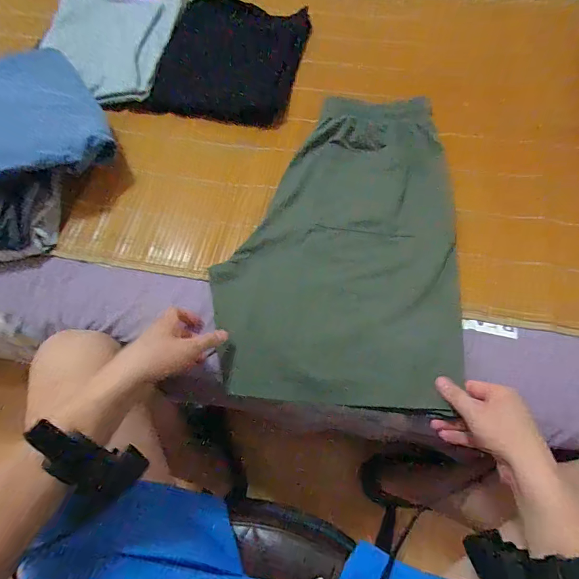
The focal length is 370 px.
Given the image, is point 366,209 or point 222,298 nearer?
point 222,298

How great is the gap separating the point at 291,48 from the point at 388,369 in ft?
2.119

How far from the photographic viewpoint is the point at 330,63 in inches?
29.32

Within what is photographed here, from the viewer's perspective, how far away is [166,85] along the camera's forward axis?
2.265ft

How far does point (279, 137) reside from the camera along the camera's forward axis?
725mm

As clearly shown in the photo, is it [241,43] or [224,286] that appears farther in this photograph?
[241,43]

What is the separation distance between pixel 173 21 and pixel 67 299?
600mm

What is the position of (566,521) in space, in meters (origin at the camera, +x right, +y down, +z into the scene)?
(0.234, 0.196, 0.311)

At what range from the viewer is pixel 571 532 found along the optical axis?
306 millimetres

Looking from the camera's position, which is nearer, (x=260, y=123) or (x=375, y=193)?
(x=375, y=193)

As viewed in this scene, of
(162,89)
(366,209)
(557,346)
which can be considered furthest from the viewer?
(162,89)

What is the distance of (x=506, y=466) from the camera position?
36.3cm

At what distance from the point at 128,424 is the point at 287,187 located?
0.400m

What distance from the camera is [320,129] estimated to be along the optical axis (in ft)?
2.008

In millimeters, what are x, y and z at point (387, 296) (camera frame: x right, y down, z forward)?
(140, 10, 527)

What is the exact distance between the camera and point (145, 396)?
399 millimetres

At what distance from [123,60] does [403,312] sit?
2.300ft

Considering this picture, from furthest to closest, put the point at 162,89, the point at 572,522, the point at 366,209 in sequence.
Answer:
1. the point at 162,89
2. the point at 366,209
3. the point at 572,522

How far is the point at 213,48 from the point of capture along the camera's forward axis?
720 mm

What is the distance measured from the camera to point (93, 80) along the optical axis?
69.0 centimetres

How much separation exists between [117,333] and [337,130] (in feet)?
1.532

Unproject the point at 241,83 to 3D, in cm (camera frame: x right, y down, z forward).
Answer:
(-9.5, -40.7, 72.7)

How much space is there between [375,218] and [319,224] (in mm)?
88
